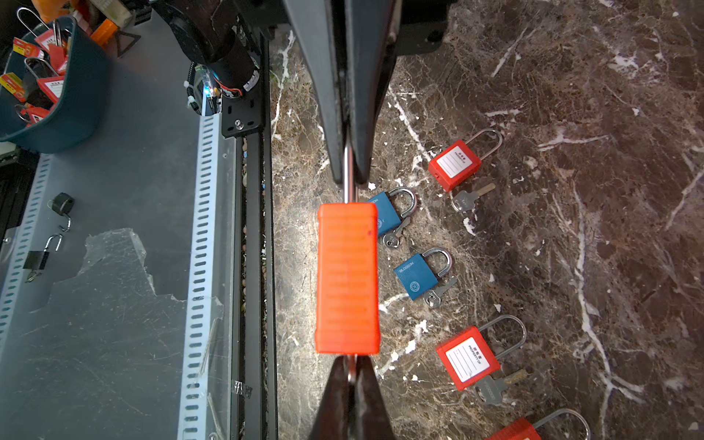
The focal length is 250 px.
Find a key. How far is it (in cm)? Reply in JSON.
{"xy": [463, 202], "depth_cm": 29.4}
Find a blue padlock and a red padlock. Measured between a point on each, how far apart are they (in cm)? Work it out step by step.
Blue padlock: pixel (416, 277), depth ≈ 27.2 cm
Red padlock: pixel (468, 358), depth ≈ 23.8 cm
Gap in the image plane ≈ 7.7 cm
Depth gap = 27.2 − 23.8 = 3.4 cm
Total distance = √(gap in the image plane² + depth gap²) = √(7.7² + 3.4²) = 8.4 cm
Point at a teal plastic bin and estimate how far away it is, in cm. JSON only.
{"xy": [72, 121], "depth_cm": 43.6}
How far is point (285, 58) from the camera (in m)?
0.420
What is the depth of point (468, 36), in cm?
35.2
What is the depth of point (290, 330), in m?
0.302
